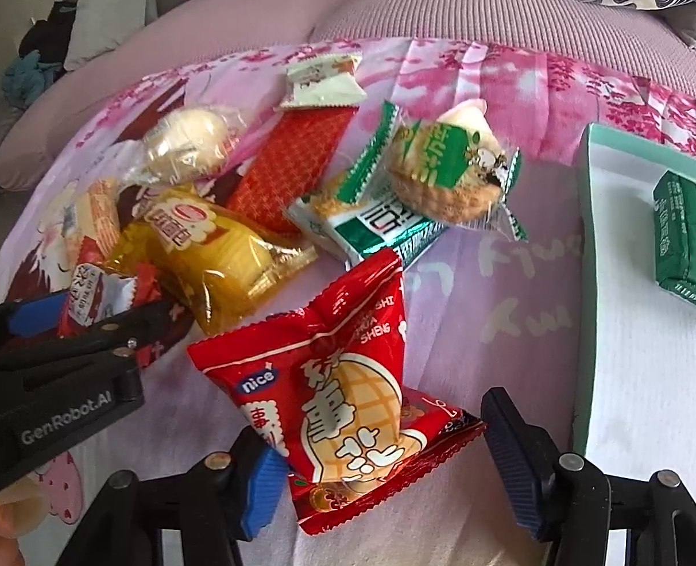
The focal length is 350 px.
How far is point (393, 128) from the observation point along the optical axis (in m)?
0.152

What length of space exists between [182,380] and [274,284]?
0.235 feet

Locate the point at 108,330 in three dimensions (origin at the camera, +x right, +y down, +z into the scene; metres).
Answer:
(-0.092, 0.016, 0.111)

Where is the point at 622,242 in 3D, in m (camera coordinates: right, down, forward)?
(0.141, -0.023, 0.142)

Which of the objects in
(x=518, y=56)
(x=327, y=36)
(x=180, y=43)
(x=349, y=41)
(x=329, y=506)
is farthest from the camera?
(x=180, y=43)

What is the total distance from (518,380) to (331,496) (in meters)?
0.088

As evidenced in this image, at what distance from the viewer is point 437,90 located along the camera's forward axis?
0.744 feet

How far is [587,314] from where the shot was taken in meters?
0.119

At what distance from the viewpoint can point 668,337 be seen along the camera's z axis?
0.114 m

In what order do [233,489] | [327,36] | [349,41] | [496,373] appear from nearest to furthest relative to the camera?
1. [233,489]
2. [496,373]
3. [349,41]
4. [327,36]

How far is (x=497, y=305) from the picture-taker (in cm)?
14.6

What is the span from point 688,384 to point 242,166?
0.963 ft

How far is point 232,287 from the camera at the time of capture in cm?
14.7

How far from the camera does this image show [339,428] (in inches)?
3.32

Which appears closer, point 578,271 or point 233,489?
point 233,489

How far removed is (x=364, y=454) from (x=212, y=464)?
0.040m

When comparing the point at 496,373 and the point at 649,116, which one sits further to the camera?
the point at 649,116

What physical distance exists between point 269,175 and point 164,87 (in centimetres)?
28.4

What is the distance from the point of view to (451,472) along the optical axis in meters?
0.119

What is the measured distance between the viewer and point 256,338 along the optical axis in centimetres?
9.8

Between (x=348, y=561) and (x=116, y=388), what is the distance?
10.8 centimetres

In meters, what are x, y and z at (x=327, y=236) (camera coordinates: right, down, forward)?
(-0.009, -0.020, 0.152)

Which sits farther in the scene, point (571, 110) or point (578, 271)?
point (571, 110)
